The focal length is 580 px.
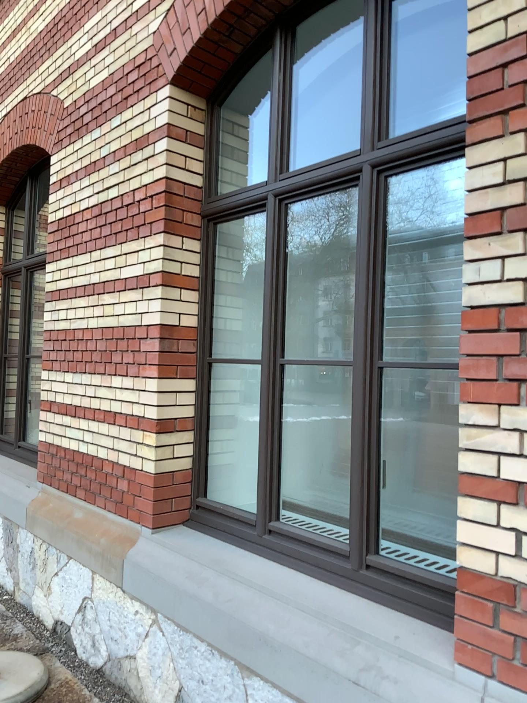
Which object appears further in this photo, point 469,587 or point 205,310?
point 205,310

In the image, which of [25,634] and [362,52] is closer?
[362,52]

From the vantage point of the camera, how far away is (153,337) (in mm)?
3115

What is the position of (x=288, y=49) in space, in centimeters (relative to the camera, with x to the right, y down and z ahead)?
(12, -141, 278)

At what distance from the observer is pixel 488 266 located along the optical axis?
170 centimetres

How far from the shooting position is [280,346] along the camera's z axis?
2.78 m

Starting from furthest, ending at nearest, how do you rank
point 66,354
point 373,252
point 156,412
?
1. point 66,354
2. point 156,412
3. point 373,252

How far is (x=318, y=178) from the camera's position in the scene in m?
2.55

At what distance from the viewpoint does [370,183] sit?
92.5 inches

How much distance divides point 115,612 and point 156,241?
2.00 metres

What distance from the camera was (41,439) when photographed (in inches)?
165

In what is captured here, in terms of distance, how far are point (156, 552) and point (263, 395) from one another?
3.09 feet

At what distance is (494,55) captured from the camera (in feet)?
5.67

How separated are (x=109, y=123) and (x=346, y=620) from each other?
3.09 meters

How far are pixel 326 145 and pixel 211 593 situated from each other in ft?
8.36

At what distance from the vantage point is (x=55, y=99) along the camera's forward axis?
4.29 m

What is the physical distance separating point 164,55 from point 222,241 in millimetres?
1033

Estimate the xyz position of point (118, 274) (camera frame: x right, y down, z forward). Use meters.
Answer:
(-0.85, -0.41, 3.44)

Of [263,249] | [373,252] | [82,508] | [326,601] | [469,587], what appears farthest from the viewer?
[82,508]

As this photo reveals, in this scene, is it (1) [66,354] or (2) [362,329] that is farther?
(1) [66,354]

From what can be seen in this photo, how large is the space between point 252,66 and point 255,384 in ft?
5.74

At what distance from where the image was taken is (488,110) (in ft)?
5.67

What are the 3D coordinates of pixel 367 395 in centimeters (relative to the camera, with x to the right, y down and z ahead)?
(42, 21, 232)
